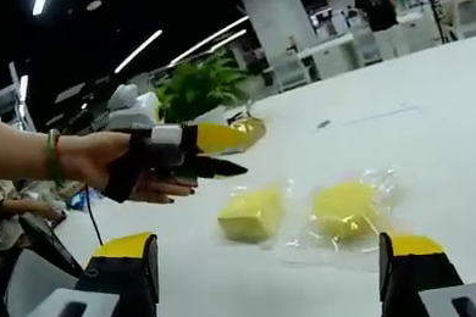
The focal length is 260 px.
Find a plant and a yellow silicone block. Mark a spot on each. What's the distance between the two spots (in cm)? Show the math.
Plant: pixel (201, 85), depth ≈ 87.5 cm
Yellow silicone block: pixel (250, 218), depth ≈ 34.6 cm
Difference in the image plane ≈ 33.7 cm
Depth difference = 87.5 − 34.6 = 52.9 cm
Distance = √(difference in the image plane² + depth difference²) = √(33.7² + 52.9²) = 62.7 cm
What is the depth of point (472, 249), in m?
0.169
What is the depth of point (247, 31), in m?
5.110
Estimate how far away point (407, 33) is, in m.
2.497
